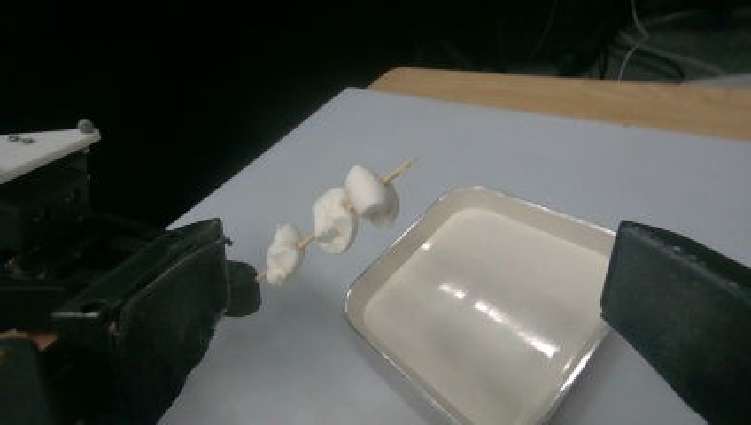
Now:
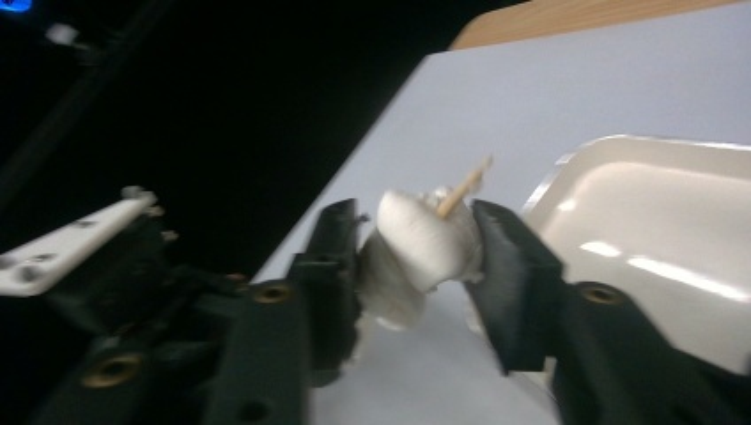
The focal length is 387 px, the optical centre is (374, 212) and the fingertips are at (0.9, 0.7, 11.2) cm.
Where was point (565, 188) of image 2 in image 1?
[440, 222]
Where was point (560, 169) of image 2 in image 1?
[434, 206]
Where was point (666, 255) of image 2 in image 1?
[499, 300]
